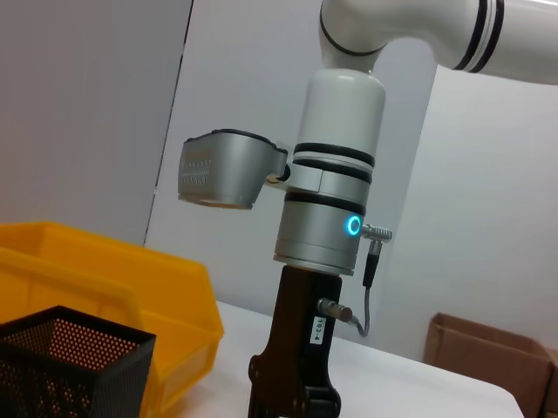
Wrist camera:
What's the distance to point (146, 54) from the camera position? That's 784 millimeters.
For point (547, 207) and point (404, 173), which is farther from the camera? Farther: point (547, 207)
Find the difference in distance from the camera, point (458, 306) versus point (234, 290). Around 1696 millimeters, I think.
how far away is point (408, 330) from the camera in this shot It's roughly 2592 millimeters from the lens.
